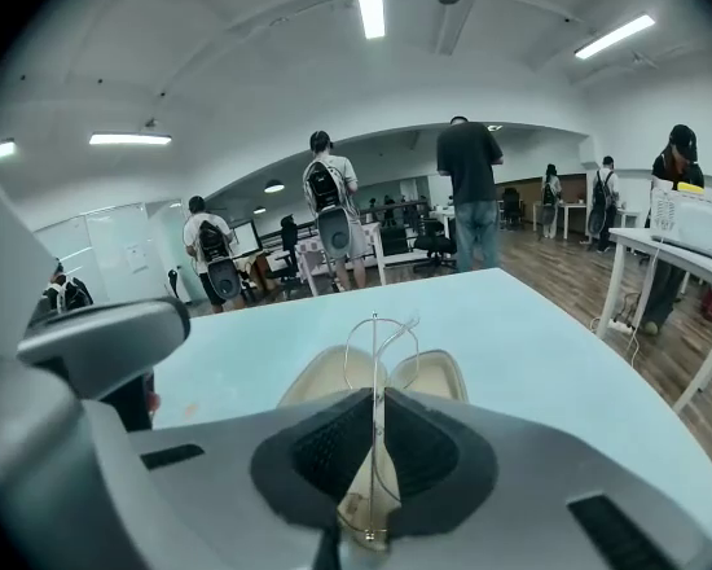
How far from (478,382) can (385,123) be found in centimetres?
323.7

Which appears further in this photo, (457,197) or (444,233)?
(444,233)

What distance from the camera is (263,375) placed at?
0.28 m

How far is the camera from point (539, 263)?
1.90 metres

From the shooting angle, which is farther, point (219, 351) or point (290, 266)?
point (290, 266)

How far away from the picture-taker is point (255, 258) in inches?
105.42

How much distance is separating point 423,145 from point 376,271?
3.98 metres

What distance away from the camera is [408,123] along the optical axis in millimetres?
2267

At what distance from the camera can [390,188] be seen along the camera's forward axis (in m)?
5.06

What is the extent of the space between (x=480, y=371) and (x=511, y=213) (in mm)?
5488

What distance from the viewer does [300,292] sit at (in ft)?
9.88

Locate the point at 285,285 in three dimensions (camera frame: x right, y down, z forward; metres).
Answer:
(-1.111, 0.005, 3.024)

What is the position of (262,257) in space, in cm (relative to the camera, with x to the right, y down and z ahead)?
(-140.0, -41.8, 280.4)

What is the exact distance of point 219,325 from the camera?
488 mm

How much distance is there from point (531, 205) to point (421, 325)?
223.96 inches

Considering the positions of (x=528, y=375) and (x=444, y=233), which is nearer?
(x=528, y=375)

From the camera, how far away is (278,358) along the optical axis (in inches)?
12.36
